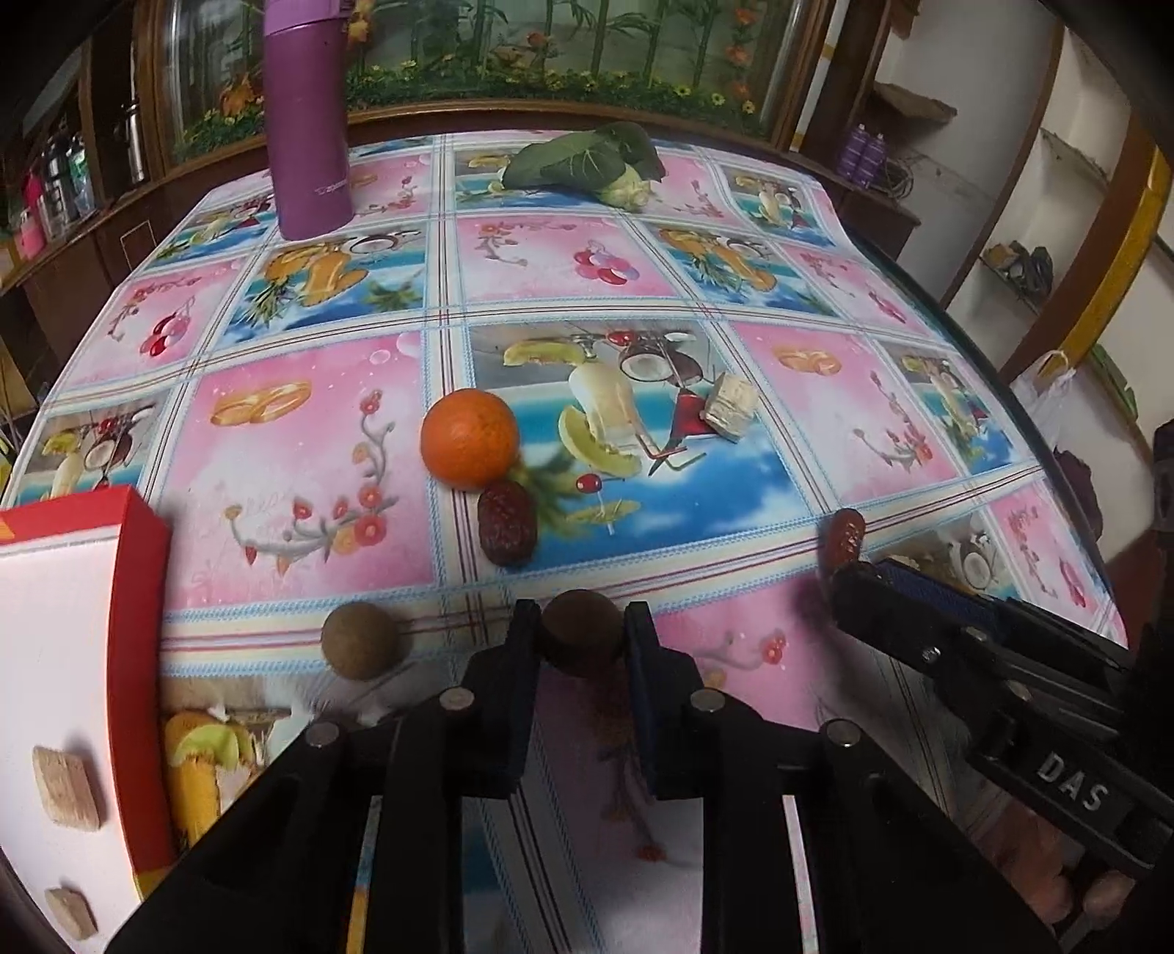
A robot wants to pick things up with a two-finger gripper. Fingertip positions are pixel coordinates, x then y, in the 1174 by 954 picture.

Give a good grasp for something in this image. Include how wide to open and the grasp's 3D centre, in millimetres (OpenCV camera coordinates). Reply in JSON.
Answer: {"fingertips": [[400, 489], [548, 462]], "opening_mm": 52, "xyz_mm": [-36, -7, 150]}

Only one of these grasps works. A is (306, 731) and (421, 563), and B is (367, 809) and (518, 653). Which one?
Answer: A

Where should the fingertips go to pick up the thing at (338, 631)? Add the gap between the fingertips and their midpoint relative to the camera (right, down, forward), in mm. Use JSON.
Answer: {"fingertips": [[322, 706], [415, 594]], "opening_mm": 45, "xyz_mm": [-62, 44, 114]}

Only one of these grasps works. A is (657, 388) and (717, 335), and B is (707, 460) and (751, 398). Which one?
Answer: B

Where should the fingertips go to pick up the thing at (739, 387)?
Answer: [[679, 396], [766, 445]]

